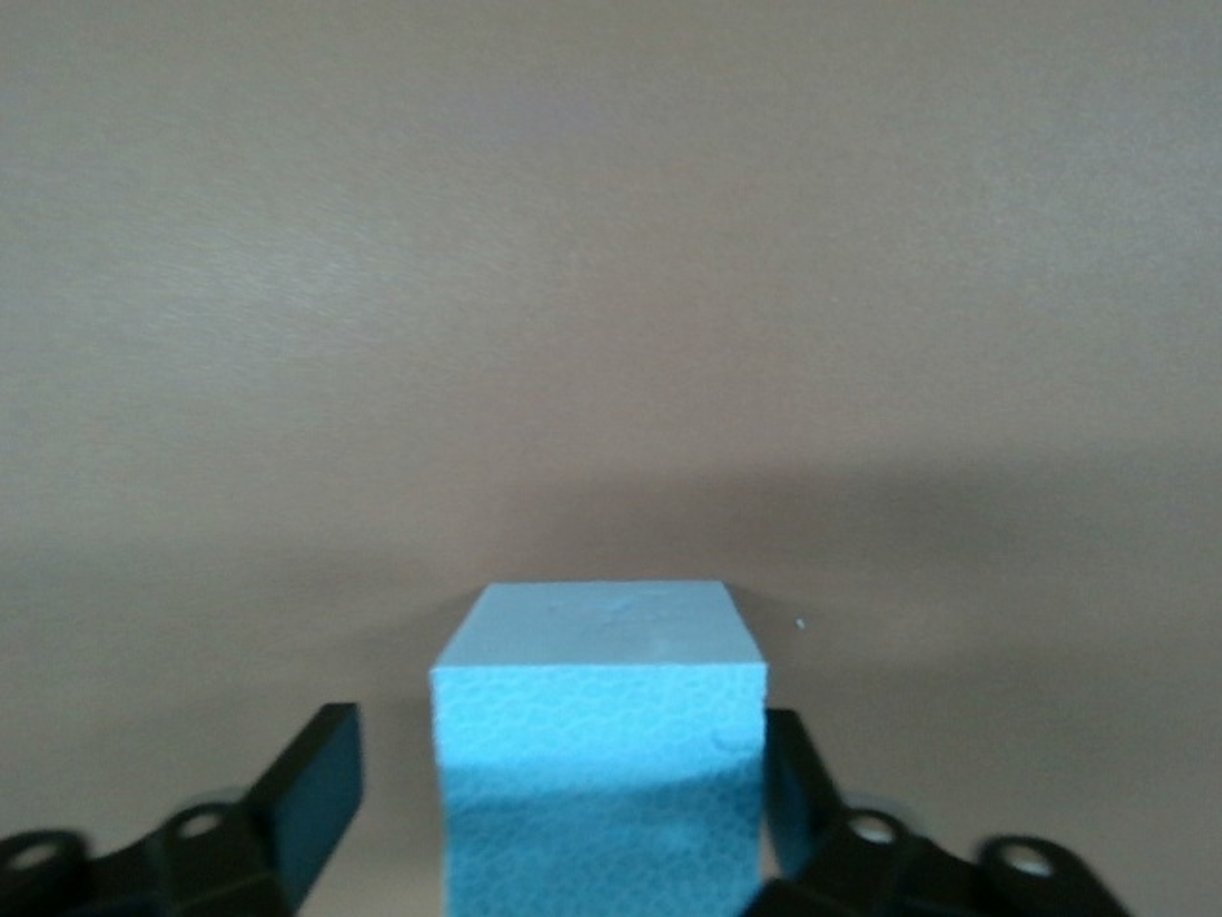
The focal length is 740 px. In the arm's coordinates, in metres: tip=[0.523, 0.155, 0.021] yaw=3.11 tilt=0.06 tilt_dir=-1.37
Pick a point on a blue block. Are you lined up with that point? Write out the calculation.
Blue block: pixel (596, 734)
Where the gripper would land: (567, 730)
Error right in the picture ≈ 0.008 m
Error up in the picture ≈ 0.016 m
Picture right, in the arm's axes = (cos(yaw), sin(yaw)) = (cos(3.11), sin(3.11)) = (-1.000, 0.032)
Picture up, in the arm's axes = (-sin(yaw), cos(yaw)) = (-0.032, -1.000)
Move = error right × picture right + error up × picture up = 0.008 × (-1.000, 0.032) + 0.016 × (-0.032, -1.000) = (-0.009, -0.016) m
Target = tip + move = (0.523, 0.155) + (-0.009, -0.016) = (0.514, 0.139) m
Distance to move = √((-0.009)² + (-0.016)²) = 0.018 m
Lined up (within 0.02 m)? 0.018 < 0.02, so yes
